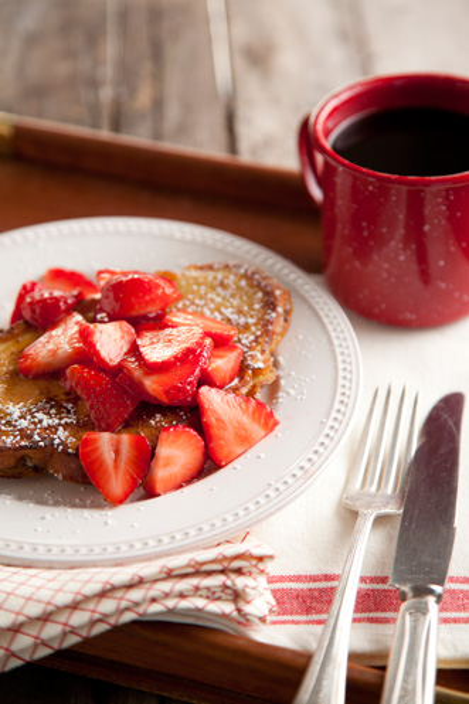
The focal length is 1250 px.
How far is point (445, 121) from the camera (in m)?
0.60
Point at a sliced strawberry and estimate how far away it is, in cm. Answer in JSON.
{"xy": [166, 378], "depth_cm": 50.8}
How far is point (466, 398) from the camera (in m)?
0.55
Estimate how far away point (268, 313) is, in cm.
56.8
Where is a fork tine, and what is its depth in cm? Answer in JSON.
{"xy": [379, 446], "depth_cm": 51.6}
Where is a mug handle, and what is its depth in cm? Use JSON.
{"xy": [309, 163], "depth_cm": 62.4}
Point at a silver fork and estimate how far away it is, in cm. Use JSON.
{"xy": [370, 502], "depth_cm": 49.4}
